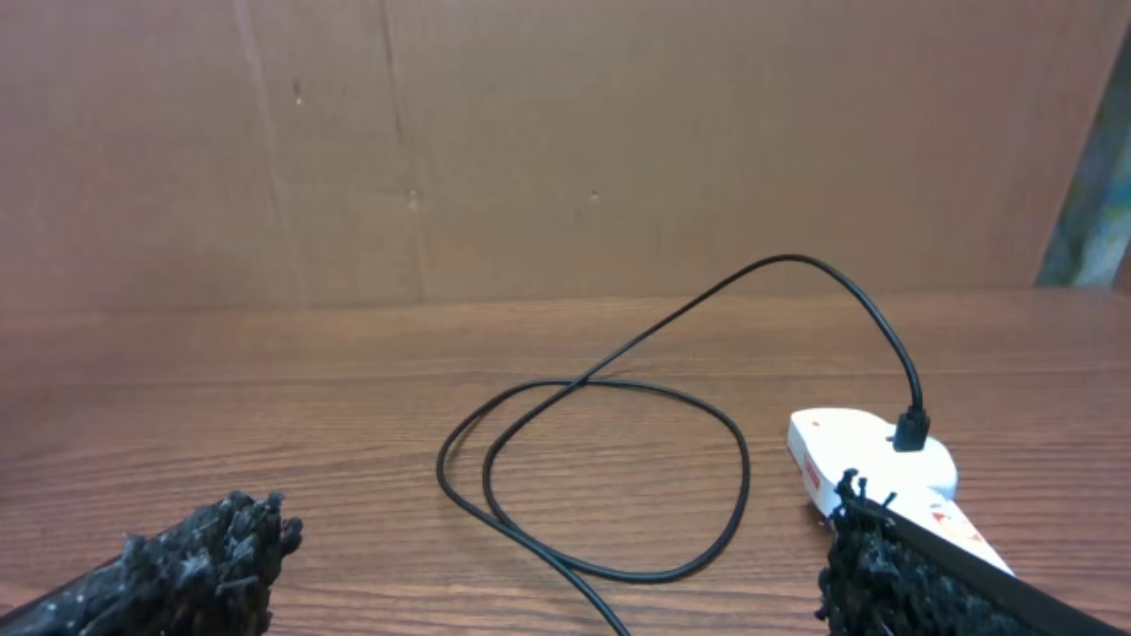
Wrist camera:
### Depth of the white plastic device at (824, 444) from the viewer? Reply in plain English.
The depth at the white plastic device at (824, 444) is 314 mm.

